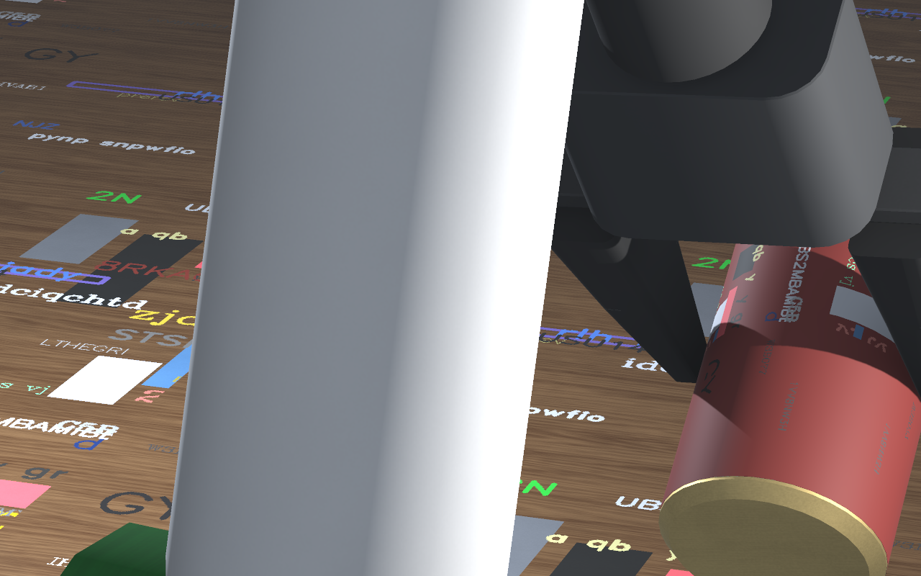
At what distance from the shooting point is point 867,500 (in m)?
1.12

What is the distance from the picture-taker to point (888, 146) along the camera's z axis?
1087 millimetres

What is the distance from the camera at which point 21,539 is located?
5.239ft

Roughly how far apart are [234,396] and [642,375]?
0.90 meters

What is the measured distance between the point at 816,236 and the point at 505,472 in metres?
0.19

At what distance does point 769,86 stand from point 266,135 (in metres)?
0.18

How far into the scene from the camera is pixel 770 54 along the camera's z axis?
3.403 ft

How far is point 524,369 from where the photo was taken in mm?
917

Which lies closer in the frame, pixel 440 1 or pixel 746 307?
pixel 440 1

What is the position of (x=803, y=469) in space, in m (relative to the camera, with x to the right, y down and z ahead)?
(0.095, 0.050, 1.119)

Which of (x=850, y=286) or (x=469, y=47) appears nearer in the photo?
(x=469, y=47)

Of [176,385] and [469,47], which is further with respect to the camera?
[176,385]

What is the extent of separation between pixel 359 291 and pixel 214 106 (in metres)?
1.32

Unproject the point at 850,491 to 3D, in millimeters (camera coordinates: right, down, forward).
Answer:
(108, 56, 1122)

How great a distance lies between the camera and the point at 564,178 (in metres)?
1.12

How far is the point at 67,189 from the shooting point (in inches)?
80.60

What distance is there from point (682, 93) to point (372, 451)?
7.32 inches

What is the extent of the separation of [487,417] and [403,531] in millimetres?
32

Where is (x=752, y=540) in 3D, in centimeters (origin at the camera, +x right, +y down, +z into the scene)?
(8.2, 7.1, 113.6)

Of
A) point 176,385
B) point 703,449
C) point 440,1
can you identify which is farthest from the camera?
point 176,385

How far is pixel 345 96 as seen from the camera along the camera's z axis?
88.5 cm

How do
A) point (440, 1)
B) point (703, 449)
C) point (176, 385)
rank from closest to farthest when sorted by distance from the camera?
1. point (440, 1)
2. point (703, 449)
3. point (176, 385)

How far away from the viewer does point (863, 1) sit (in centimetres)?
243.6
